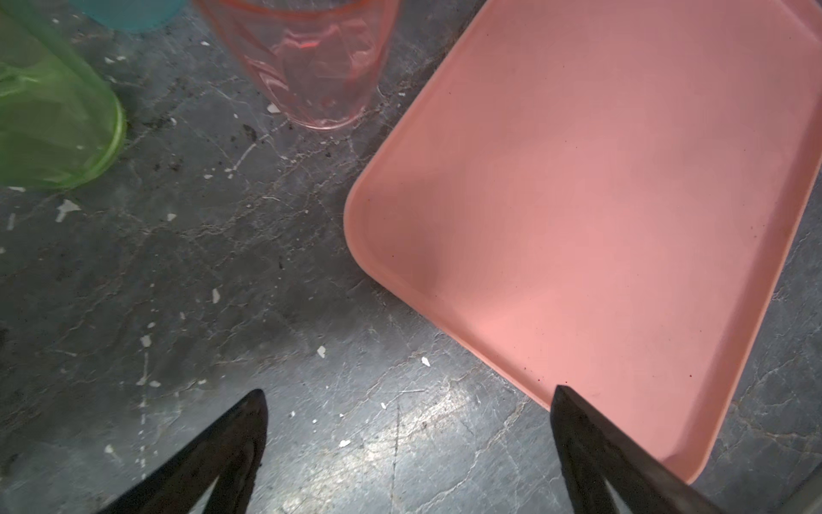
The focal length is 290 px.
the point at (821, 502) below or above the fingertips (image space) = below
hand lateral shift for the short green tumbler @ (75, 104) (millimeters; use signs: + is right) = -138
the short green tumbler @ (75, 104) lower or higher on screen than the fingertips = higher
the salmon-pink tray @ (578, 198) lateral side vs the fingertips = right
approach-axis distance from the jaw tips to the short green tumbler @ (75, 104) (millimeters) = 72
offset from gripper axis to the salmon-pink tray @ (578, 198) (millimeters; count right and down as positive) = (116, -26)
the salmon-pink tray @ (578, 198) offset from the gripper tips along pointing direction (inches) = 5
